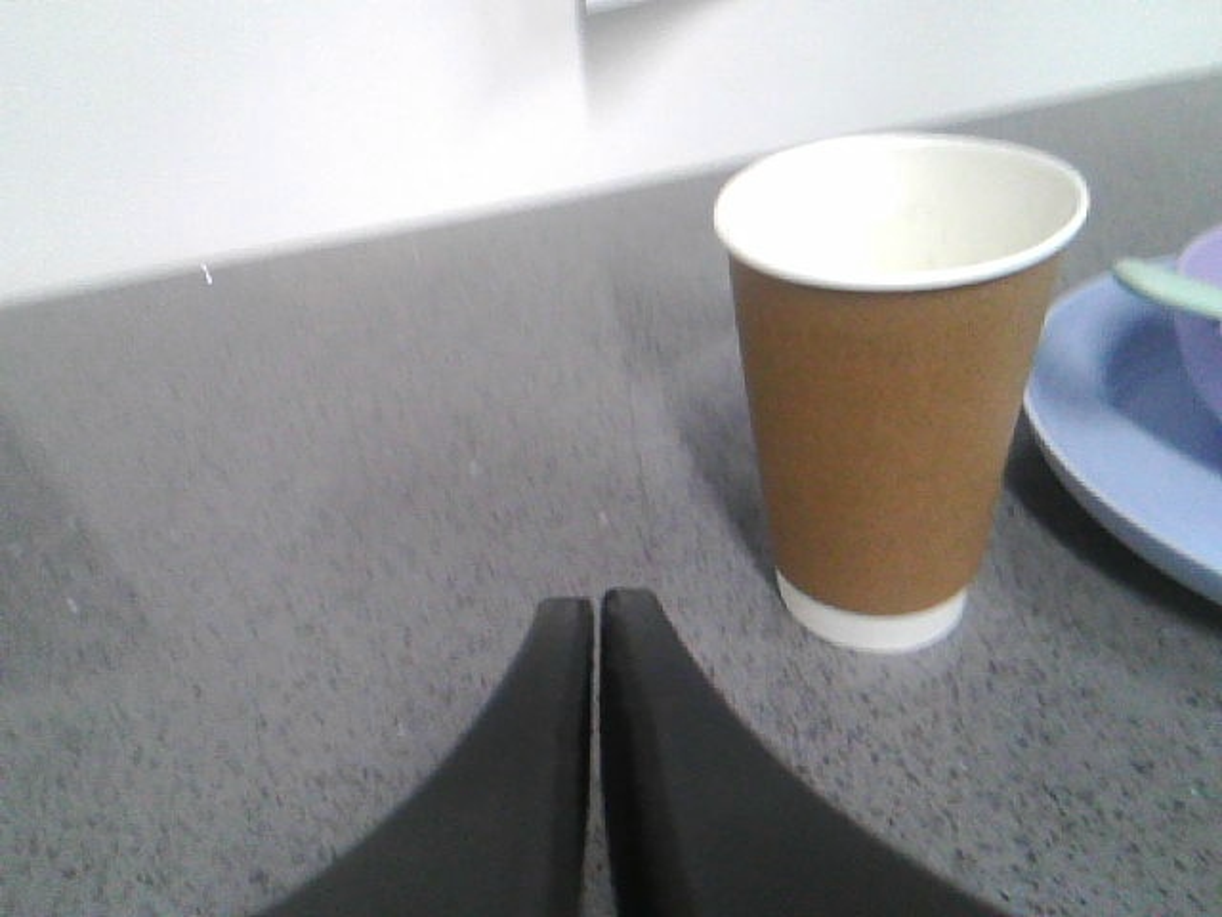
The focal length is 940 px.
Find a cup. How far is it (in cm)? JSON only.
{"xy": [892, 392], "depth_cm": 22.2}
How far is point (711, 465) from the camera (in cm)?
37.7
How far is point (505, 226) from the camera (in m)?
0.611
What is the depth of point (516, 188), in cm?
63.5
